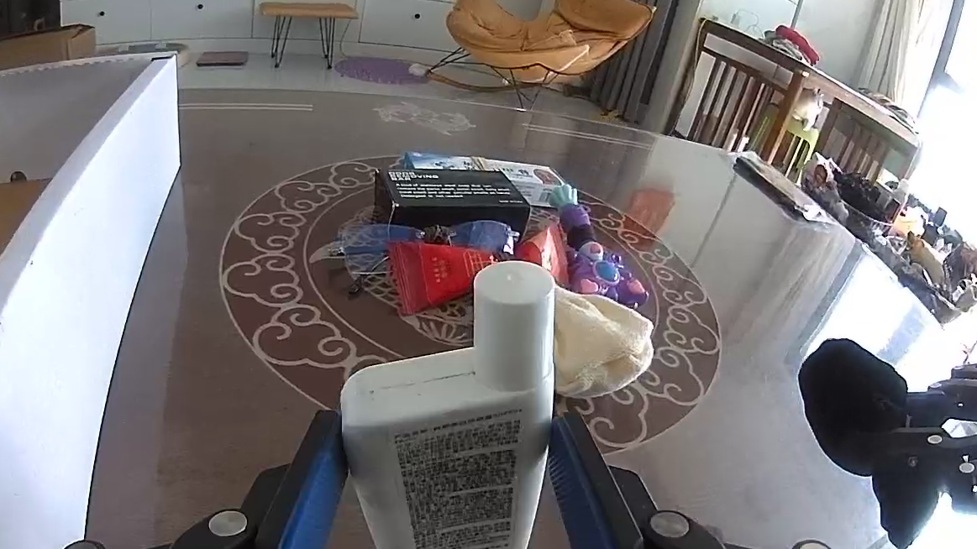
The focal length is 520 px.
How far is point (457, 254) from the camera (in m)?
0.315
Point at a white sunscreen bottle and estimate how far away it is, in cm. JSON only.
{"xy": [449, 432], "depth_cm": 11.0}
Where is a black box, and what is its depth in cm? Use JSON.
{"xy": [412, 198], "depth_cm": 34.7}
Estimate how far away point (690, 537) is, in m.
0.069
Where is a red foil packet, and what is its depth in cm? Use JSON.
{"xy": [430, 274], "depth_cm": 30.9}
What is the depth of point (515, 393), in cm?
11.0
